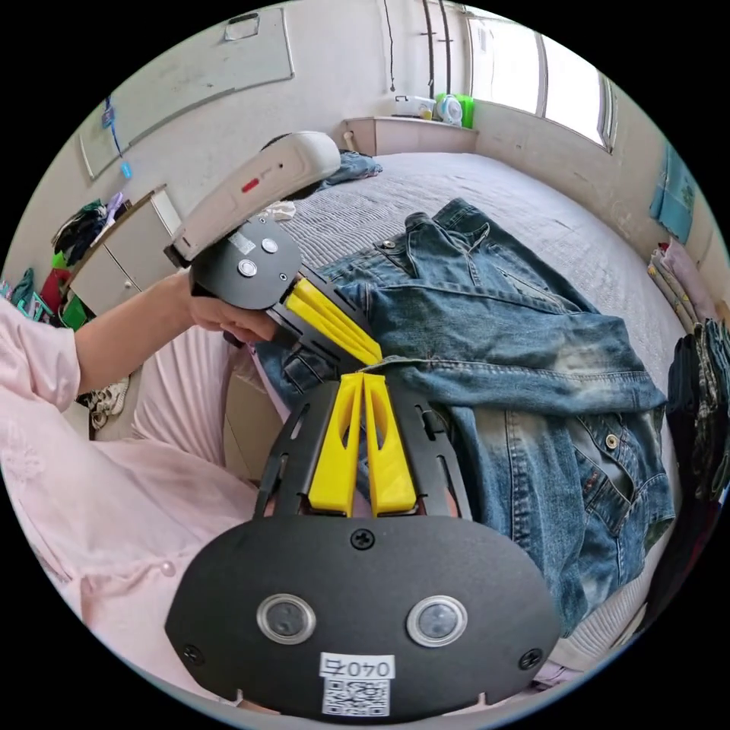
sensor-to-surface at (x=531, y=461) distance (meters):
0.16
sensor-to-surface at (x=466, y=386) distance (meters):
0.18
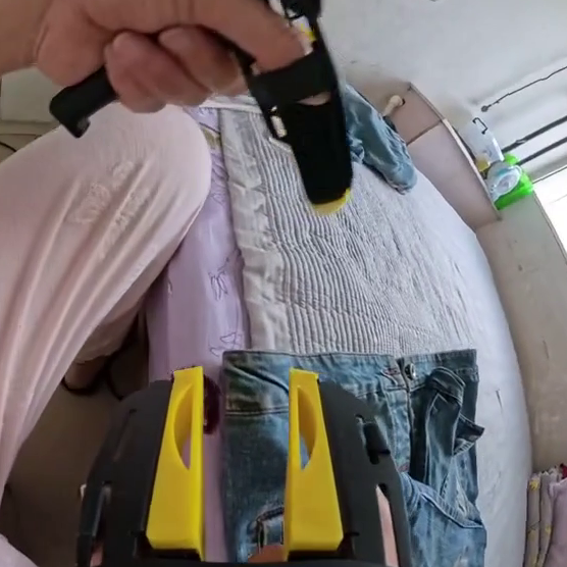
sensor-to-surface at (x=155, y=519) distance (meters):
0.05
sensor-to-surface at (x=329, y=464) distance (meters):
0.07
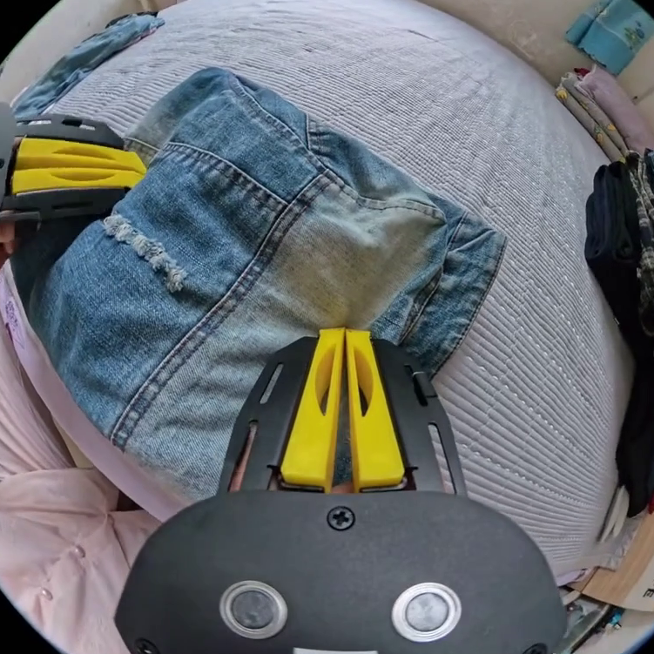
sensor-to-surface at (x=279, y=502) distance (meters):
0.05
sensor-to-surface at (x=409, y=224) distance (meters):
0.14
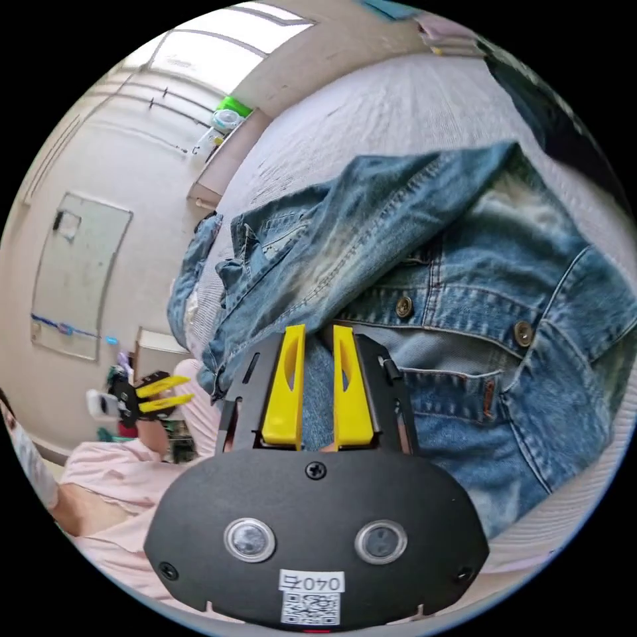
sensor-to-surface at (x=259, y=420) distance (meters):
0.06
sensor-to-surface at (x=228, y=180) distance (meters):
1.14
